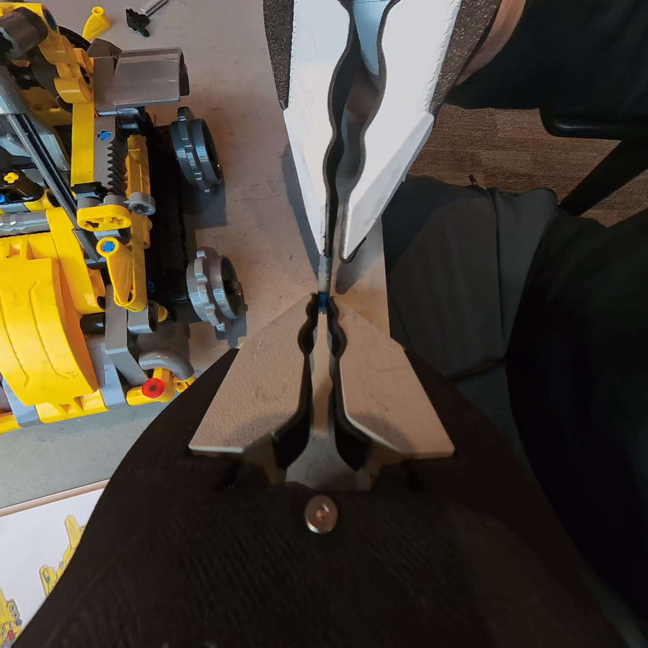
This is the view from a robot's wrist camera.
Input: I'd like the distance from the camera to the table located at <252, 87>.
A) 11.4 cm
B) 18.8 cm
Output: B
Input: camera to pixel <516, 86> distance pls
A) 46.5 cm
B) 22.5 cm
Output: B
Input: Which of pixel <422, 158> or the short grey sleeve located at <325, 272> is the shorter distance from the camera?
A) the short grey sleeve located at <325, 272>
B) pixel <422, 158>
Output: A
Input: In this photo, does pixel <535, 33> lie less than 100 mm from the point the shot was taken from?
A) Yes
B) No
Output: B
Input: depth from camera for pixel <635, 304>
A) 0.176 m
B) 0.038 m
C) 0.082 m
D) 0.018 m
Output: A
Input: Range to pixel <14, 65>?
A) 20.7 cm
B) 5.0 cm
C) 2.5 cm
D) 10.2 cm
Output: D
